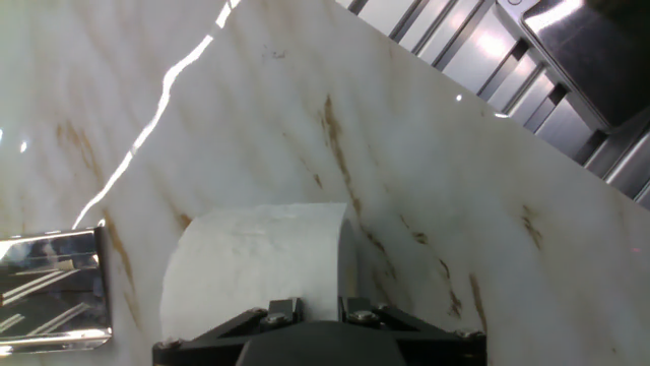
<question>Looking at this photo, what's the depth of the spot at pixel 98,216? In millimetres, please. Just the number.</question>
<answer>402</answer>
<question>Find the real distance, not the image one, between the spot at pixel 258,17 and the spot at pixel 4,195. In millimetres, please. Just the number.</question>
<answer>287</answer>
<question>Tell me the distance between the camera and the spot at pixel 258,17. In millimetres, please. Just the number.</question>
<answer>373</answer>
<question>The spot at pixel 4,195 closer than the spot at pixel 602,128?</question>
<answer>No</answer>
<question>I'm trying to figure out if the spot at pixel 464,62 or the spot at pixel 321,303 is closer to the camera. Which?</question>
<answer>spot at pixel 321,303</answer>
<question>how far away is the spot at pixel 621,301 from the camera in this shot
In millimetres, please. Just the number.</question>
<answer>308</answer>
<question>Estimate the real-world distance between the spot at pixel 321,303 and the spot at pixel 98,216. In millimetres, please. Just the number.</question>
<answer>249</answer>
